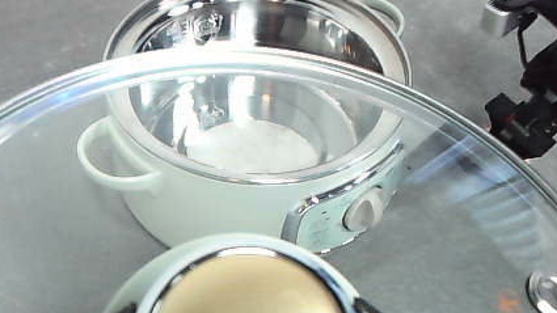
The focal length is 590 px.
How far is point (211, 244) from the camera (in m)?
0.117
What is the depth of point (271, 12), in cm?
53.3
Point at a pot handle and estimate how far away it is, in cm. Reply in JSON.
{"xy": [102, 127], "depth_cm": 43.9}
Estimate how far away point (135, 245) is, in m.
0.515
